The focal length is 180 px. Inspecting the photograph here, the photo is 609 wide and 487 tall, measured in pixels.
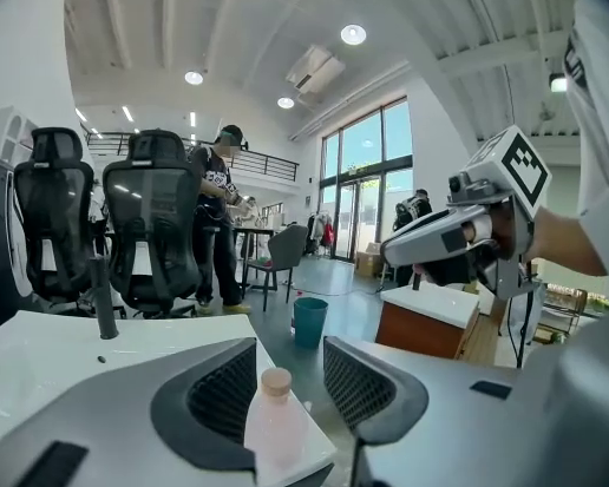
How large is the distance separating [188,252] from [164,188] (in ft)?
1.075

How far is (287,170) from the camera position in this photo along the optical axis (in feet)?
19.614

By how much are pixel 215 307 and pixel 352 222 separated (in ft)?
14.189

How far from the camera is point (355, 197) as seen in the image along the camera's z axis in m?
4.918

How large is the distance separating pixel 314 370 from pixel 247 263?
43.88 inches

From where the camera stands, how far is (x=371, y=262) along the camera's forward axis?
3.499 meters

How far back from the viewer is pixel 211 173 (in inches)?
47.13

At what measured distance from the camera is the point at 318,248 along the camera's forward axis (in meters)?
5.472

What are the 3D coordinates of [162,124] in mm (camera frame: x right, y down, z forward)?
(-4313, -3756, 3973)

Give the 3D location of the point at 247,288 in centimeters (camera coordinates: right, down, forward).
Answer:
(-65.9, 51.8, 195.0)

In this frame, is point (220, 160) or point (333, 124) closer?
point (220, 160)

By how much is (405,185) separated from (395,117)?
1.854 meters

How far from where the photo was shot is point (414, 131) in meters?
3.058

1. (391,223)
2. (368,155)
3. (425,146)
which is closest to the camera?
(425,146)

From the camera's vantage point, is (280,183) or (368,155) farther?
(280,183)

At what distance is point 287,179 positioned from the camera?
6037mm

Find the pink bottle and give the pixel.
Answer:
[273, 427]

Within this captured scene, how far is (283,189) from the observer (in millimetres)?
5996
